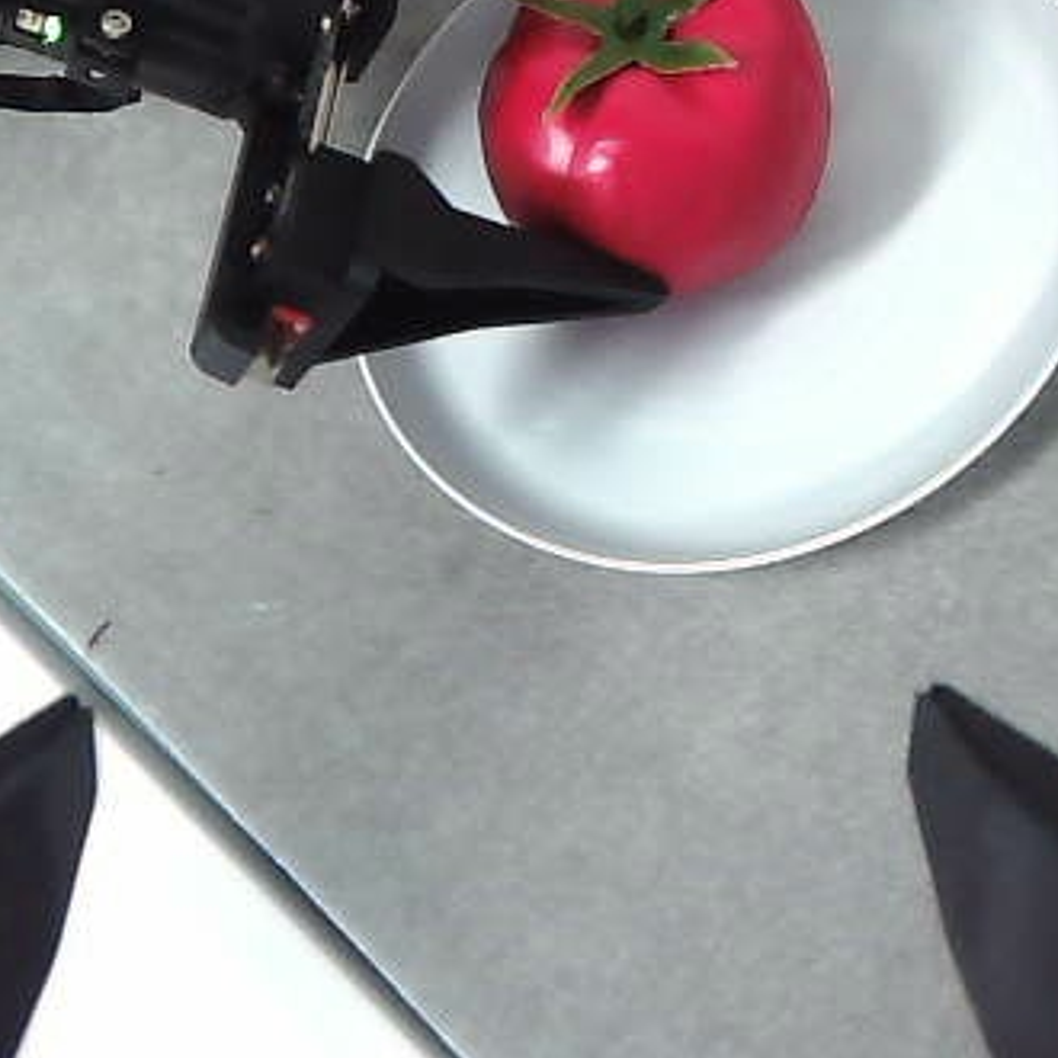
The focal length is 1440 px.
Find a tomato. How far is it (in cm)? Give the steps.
Location: (652, 107)
Edges: (513, 28), (822, 163)
Span in pixels = √((822 − 513)² + (163 − 28)²) = 337 px
Real span ≈ 7.3 cm
Depth = focal length × real span ÷ span in pixels = 1440 × 7.3 ÷ 337 = 31.2 cm
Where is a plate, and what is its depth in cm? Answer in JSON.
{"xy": [751, 424], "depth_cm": 33.6}
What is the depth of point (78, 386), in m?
0.420
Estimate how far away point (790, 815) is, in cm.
30.6
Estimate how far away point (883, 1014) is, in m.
0.287
